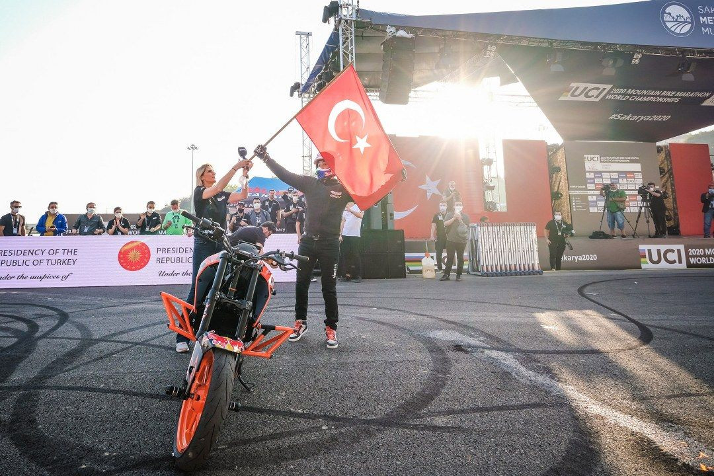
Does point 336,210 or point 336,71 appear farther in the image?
point 336,71

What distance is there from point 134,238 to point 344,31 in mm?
9334

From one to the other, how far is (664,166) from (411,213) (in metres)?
14.7

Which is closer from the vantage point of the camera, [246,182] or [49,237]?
[246,182]

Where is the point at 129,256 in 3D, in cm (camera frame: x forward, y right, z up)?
(906, -588, -49)

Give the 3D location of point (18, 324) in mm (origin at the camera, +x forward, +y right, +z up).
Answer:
(4527, -4373, -1116)

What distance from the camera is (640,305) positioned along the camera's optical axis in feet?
18.1

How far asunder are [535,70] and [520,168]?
17.7 ft

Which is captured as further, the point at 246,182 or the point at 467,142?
the point at 467,142

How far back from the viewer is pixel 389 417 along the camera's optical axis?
2074 mm

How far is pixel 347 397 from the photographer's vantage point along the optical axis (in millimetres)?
2340

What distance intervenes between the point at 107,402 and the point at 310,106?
3.46 m

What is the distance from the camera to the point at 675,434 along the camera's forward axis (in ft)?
6.05

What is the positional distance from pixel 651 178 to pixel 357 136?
21021mm

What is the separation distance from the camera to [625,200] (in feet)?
50.4

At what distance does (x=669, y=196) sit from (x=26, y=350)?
82.4 ft

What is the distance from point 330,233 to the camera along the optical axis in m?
3.75

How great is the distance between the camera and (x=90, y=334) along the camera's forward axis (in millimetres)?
4008

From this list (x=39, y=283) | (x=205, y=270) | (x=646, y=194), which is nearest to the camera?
(x=205, y=270)

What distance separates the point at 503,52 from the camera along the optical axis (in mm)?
12945

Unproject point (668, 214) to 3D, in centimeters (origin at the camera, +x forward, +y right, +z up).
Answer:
(1842, 1640, 124)

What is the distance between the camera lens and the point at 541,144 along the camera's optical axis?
18.3 metres

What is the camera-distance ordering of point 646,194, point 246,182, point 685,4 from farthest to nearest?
1. point 646,194
2. point 685,4
3. point 246,182
